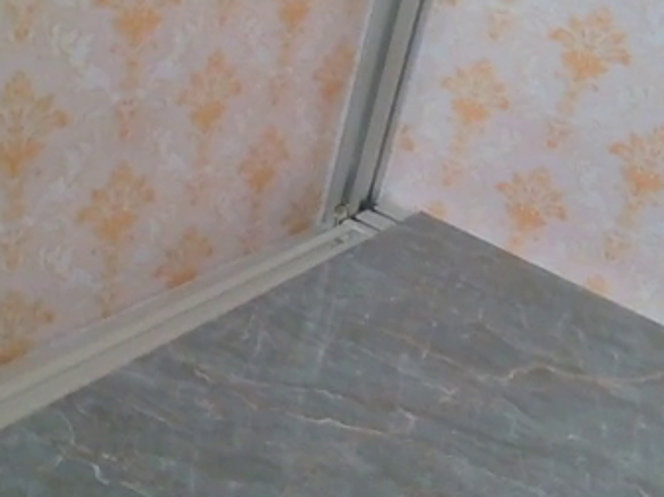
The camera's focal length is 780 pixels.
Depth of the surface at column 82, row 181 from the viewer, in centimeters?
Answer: 42.9 cm or so.
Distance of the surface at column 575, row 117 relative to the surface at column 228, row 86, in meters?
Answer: They're about 0.260 m apart.
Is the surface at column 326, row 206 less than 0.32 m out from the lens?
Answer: No
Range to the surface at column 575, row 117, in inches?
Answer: I'd estimate 22.8 in.
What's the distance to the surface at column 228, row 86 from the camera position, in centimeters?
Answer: 50.0 cm or so.
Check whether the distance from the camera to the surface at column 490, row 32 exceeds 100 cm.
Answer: No
